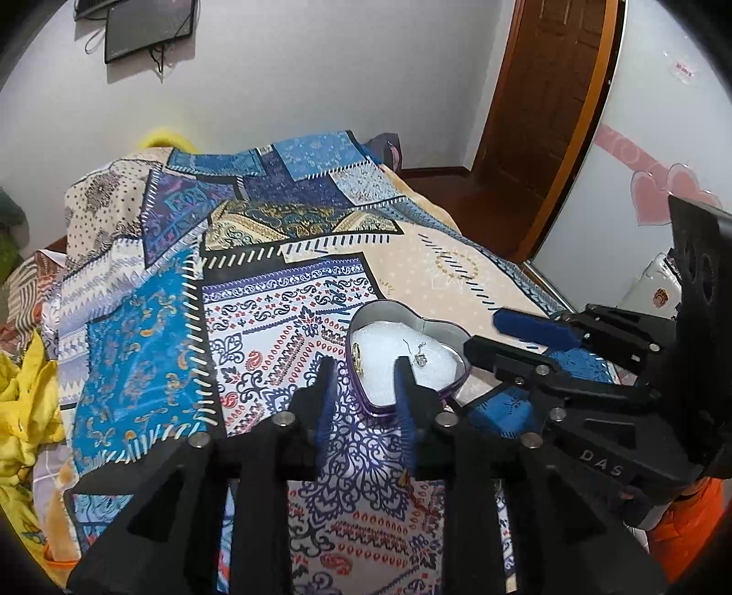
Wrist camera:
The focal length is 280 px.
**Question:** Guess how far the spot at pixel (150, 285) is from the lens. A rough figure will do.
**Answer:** I'd say 24 centimetres.

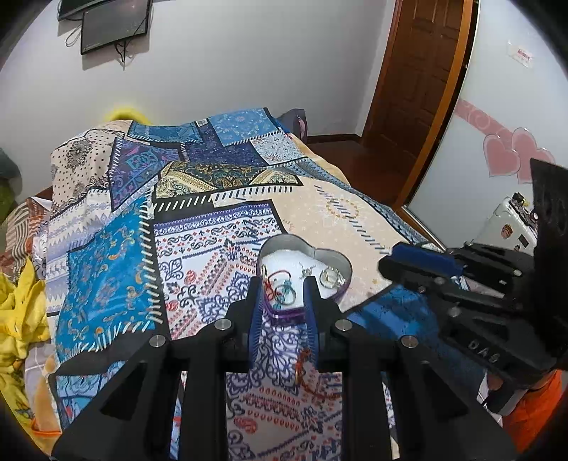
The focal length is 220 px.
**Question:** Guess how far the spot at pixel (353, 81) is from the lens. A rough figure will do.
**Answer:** I'd say 154 centimetres.

